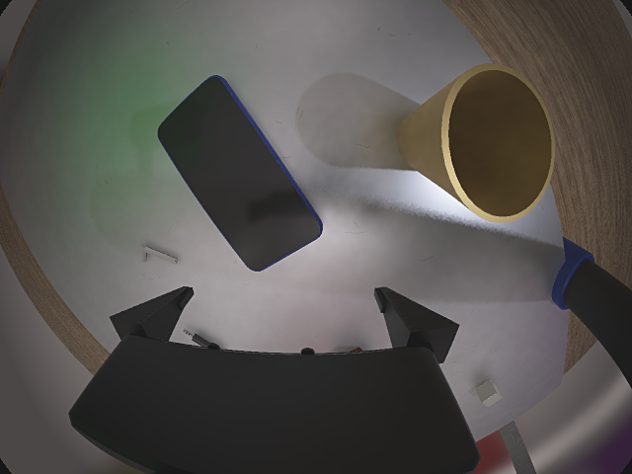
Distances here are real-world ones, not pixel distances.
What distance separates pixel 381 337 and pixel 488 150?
7.83 inches

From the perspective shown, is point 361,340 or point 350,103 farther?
point 361,340

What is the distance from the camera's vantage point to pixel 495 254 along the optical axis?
190mm

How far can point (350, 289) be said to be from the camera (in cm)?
20.9

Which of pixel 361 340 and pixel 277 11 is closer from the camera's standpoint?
pixel 277 11

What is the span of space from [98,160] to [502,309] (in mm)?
483

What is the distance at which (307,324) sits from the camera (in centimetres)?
22.6

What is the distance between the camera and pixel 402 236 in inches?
7.42

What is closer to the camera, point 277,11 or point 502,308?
point 277,11

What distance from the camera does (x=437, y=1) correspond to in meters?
0.111

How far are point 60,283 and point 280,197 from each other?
17.60 inches

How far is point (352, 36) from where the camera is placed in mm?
133

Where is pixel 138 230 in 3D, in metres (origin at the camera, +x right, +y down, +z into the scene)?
(-0.180, -0.007, 0.198)

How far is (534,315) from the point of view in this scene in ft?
0.723

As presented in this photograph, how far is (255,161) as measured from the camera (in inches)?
6.44

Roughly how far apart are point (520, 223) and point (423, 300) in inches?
5.09

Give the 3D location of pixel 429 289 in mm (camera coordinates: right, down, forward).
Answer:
(107, 50, 206)
